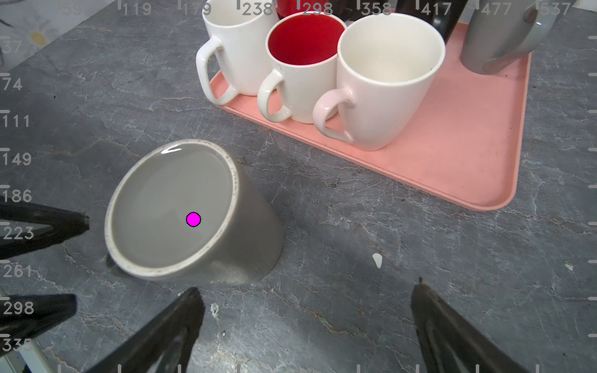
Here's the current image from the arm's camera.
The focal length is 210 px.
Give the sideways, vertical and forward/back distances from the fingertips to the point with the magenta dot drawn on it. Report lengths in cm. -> Left by 6.2 centimetres / up by 1.5 centimetres / forward by 3.5 centimetres
